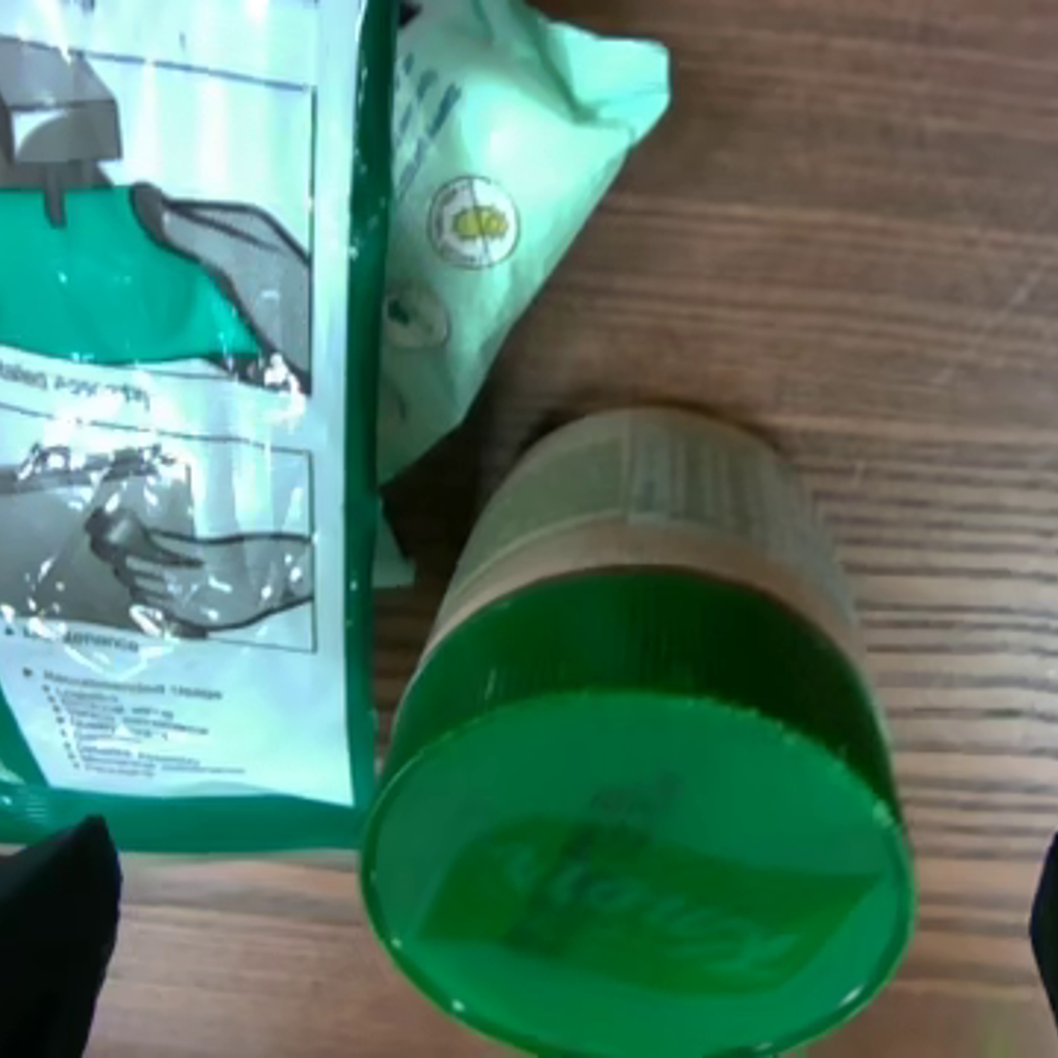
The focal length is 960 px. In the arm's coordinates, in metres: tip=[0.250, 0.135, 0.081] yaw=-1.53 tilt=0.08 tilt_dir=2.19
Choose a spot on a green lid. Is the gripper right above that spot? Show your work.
Green lid: at (645, 839)
Where the gripper would land: (580, 805)
Offset right in the image ≈ 0.007 m
Offset up in the image ≈ -0.004 m
Image right, in the arm's axes = (cos(yaw), sin(yaw)) = (cos(-1.53), sin(-1.53)) = (0.041, -0.999)
Image up, in the arm's axes = (-sin(yaw), cos(yaw)) = (0.999, 0.041)
Move = offset right * image right + offset up * image up = 0.007 * (0.041, -0.999) + (-0.004) * (0.999, 0.041) = (-0.004, -0.007) m
Target = tip + move = (0.250, 0.135) + (-0.004, -0.007) = (0.246, 0.128) m
Distance to move = sqrt((-0.004)^2 + (-0.007)^2) = 0.008 m
Lined up (within 0.02 m)? 0.008 < 0.02, so yes
